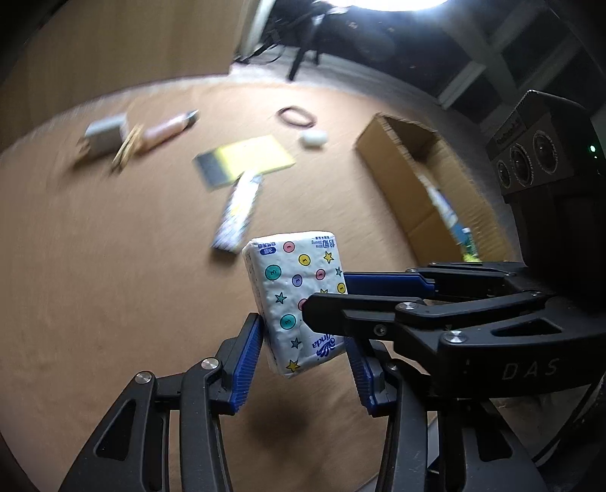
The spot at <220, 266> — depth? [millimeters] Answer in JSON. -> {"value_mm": 179}
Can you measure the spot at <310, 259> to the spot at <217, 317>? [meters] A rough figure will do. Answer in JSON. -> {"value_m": 0.09}
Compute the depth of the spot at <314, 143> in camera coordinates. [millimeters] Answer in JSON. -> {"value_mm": 273}
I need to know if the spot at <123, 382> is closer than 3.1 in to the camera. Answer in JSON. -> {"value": false}
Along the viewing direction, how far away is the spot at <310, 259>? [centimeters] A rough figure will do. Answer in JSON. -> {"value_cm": 13}
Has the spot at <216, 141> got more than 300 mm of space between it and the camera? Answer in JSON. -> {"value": false}
